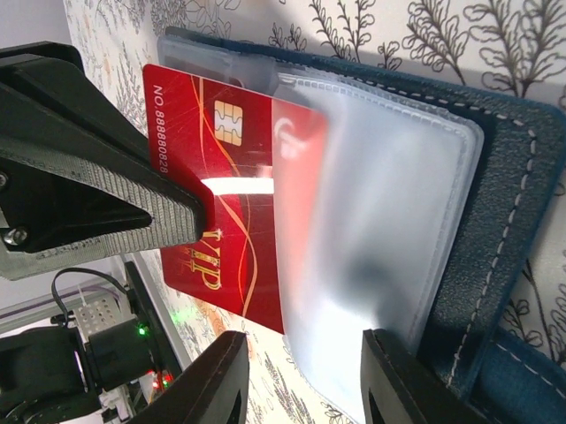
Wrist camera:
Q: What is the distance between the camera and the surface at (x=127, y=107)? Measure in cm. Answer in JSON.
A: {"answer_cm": 28.7}
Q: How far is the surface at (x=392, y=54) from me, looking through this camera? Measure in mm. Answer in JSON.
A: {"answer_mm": 74}
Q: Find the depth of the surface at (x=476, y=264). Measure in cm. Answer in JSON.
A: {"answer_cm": 6.6}
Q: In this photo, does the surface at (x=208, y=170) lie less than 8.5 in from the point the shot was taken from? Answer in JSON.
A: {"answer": true}
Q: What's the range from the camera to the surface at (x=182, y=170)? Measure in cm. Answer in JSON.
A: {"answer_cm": 11.7}
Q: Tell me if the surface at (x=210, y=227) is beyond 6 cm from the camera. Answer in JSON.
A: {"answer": true}
